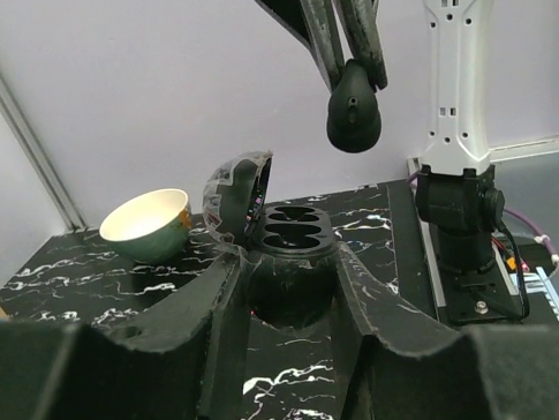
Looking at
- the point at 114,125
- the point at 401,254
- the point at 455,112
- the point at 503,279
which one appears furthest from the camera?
the point at 114,125

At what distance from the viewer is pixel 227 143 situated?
0.861 m

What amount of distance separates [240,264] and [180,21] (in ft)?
2.395

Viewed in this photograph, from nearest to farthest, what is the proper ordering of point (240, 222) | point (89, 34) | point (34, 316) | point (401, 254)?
point (240, 222), point (401, 254), point (34, 316), point (89, 34)

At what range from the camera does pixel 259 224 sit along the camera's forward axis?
129 millimetres

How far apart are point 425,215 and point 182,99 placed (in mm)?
518

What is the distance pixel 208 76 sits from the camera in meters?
0.797

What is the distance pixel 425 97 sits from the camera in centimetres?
77.7

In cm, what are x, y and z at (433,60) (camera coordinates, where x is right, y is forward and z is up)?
(15.5, 43.9, 15.0)

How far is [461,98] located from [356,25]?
364mm

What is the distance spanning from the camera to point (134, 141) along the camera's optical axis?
2.929ft

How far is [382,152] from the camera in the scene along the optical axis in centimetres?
83.5

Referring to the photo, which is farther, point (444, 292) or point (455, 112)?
point (444, 292)

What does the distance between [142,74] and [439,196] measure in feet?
1.922

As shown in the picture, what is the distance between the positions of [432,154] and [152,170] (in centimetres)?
61.6

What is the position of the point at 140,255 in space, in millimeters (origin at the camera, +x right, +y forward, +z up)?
(-224, 735, -73)

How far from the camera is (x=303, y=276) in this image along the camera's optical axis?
0.112m

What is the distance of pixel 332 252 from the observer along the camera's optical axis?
0.402 feet

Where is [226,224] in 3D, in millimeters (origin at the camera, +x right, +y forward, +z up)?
(-13, 115, -4)

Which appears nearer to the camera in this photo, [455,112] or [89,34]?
[455,112]

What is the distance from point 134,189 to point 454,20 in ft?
2.409

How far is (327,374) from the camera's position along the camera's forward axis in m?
0.489

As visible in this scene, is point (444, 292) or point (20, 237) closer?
point (444, 292)
